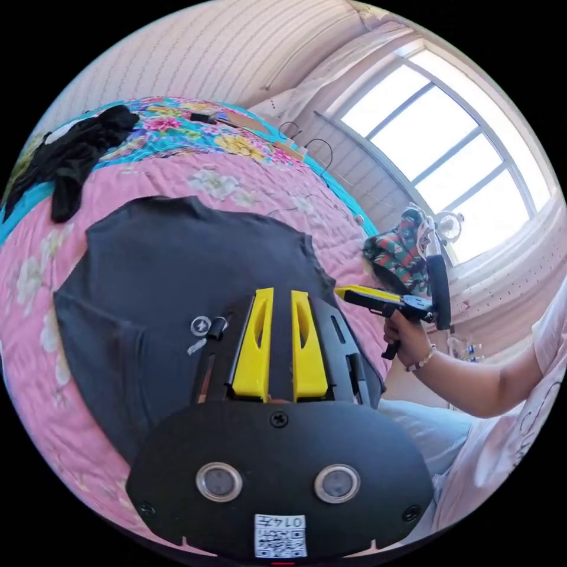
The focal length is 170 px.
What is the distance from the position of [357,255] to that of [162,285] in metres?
0.623

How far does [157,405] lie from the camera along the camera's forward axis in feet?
0.476

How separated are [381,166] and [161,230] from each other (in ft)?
6.036

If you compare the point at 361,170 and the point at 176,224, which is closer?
the point at 176,224

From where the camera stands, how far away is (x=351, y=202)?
915 mm

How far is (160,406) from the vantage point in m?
0.146

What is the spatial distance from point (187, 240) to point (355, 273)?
0.494m

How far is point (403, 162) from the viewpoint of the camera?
115.9cm

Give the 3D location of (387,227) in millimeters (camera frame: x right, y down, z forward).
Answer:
(1008, -618, 1410)

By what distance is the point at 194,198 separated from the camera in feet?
0.901

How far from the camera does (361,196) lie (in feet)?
4.682

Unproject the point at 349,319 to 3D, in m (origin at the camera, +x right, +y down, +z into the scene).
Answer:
(0.165, 0.079, 0.412)

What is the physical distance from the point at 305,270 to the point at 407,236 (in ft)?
1.472

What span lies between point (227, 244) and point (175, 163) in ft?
1.080

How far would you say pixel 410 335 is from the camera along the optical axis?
21.2 cm

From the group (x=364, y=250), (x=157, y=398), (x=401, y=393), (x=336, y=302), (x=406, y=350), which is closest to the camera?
(x=157, y=398)

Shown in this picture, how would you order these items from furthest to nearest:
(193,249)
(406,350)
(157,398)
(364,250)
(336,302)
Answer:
(364,250)
(336,302)
(193,249)
(406,350)
(157,398)

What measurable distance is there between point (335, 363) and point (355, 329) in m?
0.379

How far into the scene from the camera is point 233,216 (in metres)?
0.342

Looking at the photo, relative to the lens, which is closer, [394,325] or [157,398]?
[157,398]

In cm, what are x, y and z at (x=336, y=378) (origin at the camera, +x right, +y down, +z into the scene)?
(2.2, 3.9, 6.4)

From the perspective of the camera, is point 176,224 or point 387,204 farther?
point 387,204

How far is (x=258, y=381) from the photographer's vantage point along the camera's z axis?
0.063 m
